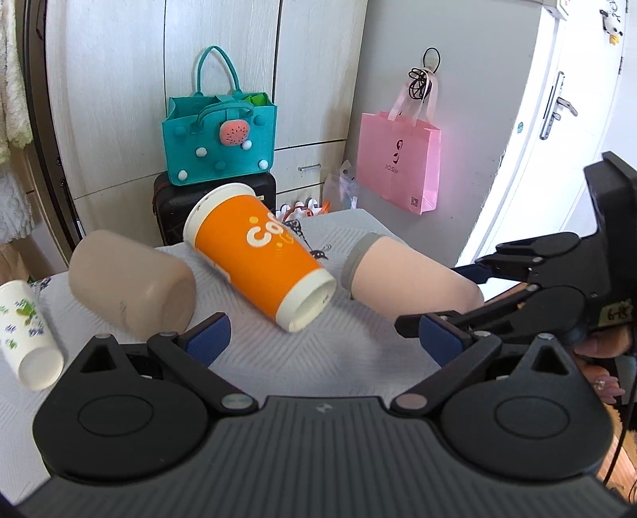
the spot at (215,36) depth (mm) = 646
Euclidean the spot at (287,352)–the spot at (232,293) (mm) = 81
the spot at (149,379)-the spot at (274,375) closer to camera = spot at (149,379)
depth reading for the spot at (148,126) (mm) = 697
